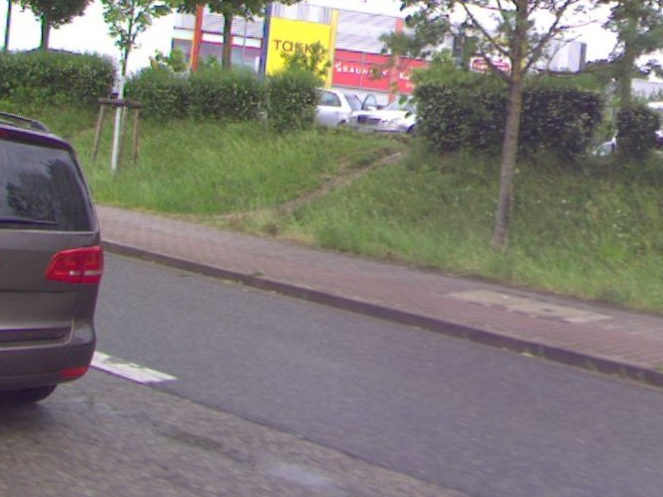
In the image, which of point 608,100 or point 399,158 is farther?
point 399,158

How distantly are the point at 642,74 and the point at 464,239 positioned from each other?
12.1 ft

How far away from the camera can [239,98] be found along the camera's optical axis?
23.1 m

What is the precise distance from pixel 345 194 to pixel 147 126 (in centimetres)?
820

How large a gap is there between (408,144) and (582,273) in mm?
8866

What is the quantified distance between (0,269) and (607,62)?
39.5 ft

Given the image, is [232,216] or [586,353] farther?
[232,216]

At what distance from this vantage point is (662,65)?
14.2 metres

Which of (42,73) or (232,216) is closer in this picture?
(232,216)

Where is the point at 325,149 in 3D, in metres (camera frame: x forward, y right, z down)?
(21.00, -0.08, -2.02)

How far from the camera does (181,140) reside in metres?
23.1

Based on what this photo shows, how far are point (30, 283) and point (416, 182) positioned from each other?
1352 centimetres

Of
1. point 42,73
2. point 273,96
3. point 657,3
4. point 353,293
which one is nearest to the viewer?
point 353,293

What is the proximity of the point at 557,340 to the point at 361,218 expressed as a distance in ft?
27.3

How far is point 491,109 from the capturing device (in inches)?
711

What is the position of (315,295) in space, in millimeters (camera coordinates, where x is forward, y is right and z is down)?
(10560, -136, 468)

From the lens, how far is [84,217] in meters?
5.79

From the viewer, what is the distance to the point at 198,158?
2174 centimetres

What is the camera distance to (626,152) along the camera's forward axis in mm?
16426

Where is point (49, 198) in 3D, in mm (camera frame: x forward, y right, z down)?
(5769, -1491, -267)

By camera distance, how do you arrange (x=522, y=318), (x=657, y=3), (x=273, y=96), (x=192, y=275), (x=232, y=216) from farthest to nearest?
(x=273, y=96)
(x=232, y=216)
(x=657, y=3)
(x=192, y=275)
(x=522, y=318)

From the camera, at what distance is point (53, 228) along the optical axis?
18.9 feet

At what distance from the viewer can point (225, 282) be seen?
11.5 m
